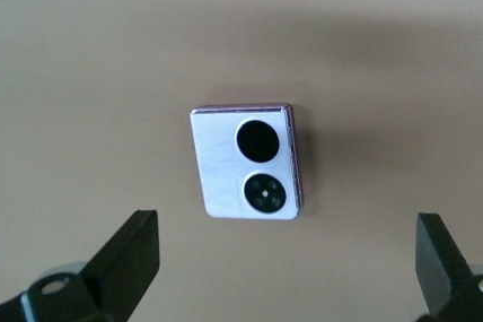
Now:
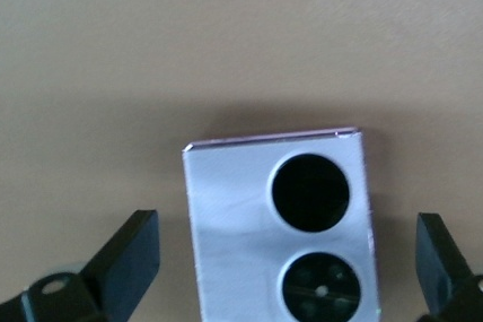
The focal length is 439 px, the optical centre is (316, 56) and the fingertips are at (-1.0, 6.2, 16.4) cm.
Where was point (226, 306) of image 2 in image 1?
[216, 197]
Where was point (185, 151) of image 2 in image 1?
[192, 114]
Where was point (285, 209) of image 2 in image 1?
[245, 148]
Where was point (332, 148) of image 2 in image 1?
[269, 118]
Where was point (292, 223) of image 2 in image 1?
[248, 156]
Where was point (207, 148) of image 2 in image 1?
[202, 113]
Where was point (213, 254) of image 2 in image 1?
[208, 170]
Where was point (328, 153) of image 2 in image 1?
[267, 120]
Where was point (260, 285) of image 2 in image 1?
[233, 187]
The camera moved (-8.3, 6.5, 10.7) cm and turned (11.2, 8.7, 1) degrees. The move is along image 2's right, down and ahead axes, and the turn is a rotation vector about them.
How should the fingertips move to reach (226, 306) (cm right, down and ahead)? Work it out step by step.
Same point in image 1: (216, 197)
Lens distortion: small
Without the rotation = (216, 197) rotated by (-11.2, -8.7, -1) degrees = (133, 313)
Parallax in x = 133 - 226 = -93 px
Pixels from centre = 133 - 316 = -183 px
Depth = (focal length * move right - pixels from centre * move ahead) / parallax = (439 * (-8.3) - (-183) * 10.7) / (-93) = (-3643.7 - (-1958.1)) / (-93) = -1685.6 / (-93) = 18.1 cm
Right of the camera = (x - centre x) * depth / focal length = (226 - 316) * 18.1 / 439 = -3.7 cm
Down from the camera = (y - centre y) * depth / focal length = (306 - 56) * 18.1 / 439 = 10.3 cm
Offset = (right, down, depth) - fingertips = (-3.7, 10.3, 18.1) - (-1.0, 6.2, 16.4) = (-2.7, 4.1, 1.7) cm
Between the fingers? no
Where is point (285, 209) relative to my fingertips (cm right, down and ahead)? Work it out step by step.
Same point in image 1: (245, 148)
Lens distortion: small
Without the rotation = (245, 148) rotated by (-11.2, -8.7, -1) degrees = (170, 250)
Parallax in x = 170 - 285 = -115 px
Pixels from centre = 170 - 316 = -146 px
Depth = (focal length * move right - pixels from centre * move ahead) / parallax = (439 * (-8.3) - (-146) * 10.7) / (-115) = (-3643.7 - (-1562.2)) / (-115) = -2081.5 / (-115) = 18.1 cm
Right of the camera = (x - centre x) * depth / focal length = (285 - 316) * 18.1 / 439 = -1.3 cm
Down from the camera = (y - centre y) * depth / focal length = (209 - 56) * 18.1 / 439 = 6.3 cm
Offset = (right, down, depth) - fingertips = (-1.3, 6.3, 18.1) - (-1.0, 6.2, 16.4) = (-0.3, 0.1, 1.7) cm
Between the fingers? no
